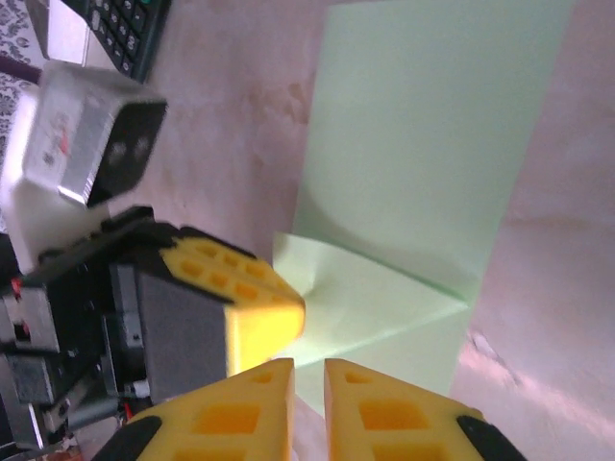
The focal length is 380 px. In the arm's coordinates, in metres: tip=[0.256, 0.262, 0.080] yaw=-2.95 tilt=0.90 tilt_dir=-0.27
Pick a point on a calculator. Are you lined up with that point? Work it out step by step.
Calculator: pixel (127, 26)
Where the gripper would land if lowered vertically: (450, 316)
Gap right in the image ≈ -0.267 m
Gap up in the image ≈ 0.184 m
Image right, in the arm's axes = (cos(yaw), sin(yaw)) = (cos(-2.95), sin(-2.95)) = (-0.982, -0.190)
Image up, in the arm's axes = (-sin(yaw), cos(yaw)) = (0.190, -0.982)
Move = gap right × image right + gap up × image up = -0.267 × (-0.982, -0.190) + 0.184 × (0.190, -0.982) = (0.297, -0.130) m
Target = tip + move = (0.256, 0.262) + (0.297, -0.130) = (0.553, 0.132) m
Distance to move = √(0.297² + (-0.130)²) = 0.324 m
Lined up (within 0.02 m)? 0.324 ≥ 0.02, so no
